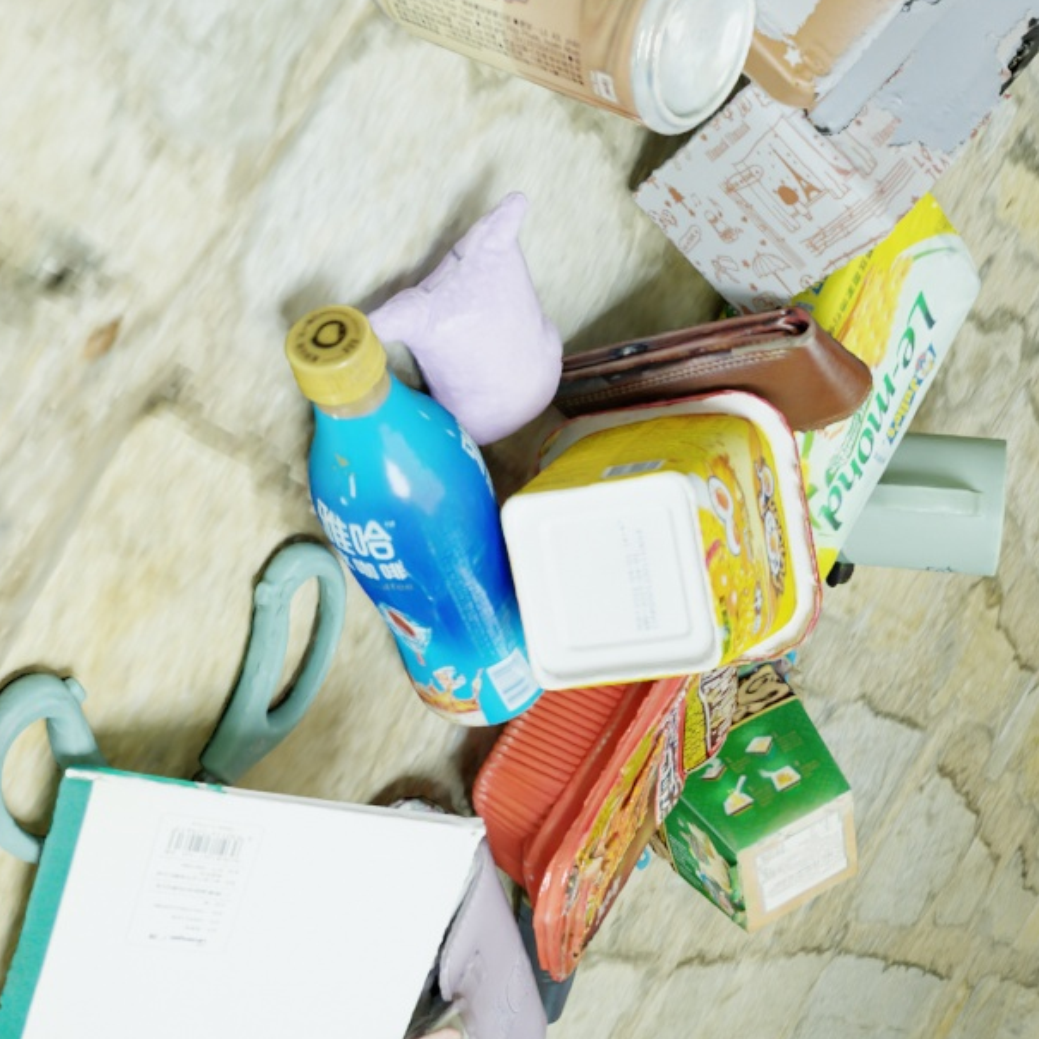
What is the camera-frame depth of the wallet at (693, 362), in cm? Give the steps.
Edge pixels: (563, 358), (872, 379)
Real size across the view ≈ 13.6 cm
Size in pixels = √((872 - 563)² + (379 - 358)²) = 310 px
Focal length ≈ 1580 px
Distance from the camera = focal length × real size / size in pixels = 1580 × 13.6 / 310 = 69.3 cm
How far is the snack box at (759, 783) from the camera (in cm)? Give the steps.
Edge pixels: (741, 673), (844, 879)
Real size across the view ≈ 13.6 cm
Size in pixels = √((844 - 741)² + (879 - 673)²) = 230 px
Distance from the camera = focal length × real size / size in pixels = 1580 × 13.6 / 230 = 93.4 cm
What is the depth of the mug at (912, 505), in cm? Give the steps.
Edge pixels: (841, 547), (1000, 546)
Real size across the view ≈ 9.3 cm
Size in pixels = √((1000 - 841)² + (547 - 546)²) = 159 px
Distance from the camera = focal length × real size / size in pixels = 1580 × 9.3 / 159 = 92.4 cm
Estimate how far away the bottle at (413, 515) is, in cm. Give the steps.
Edge pixels: (312, 311), (513, 716)
Real size across the view ≈ 17.2 cm
Size in pixels = √((513 - 312)² + (716 - 311)²) = 452 px
Distance from the camera = focal length × real size / size in pixels = 1580 × 17.2 / 452 = 60.1 cm
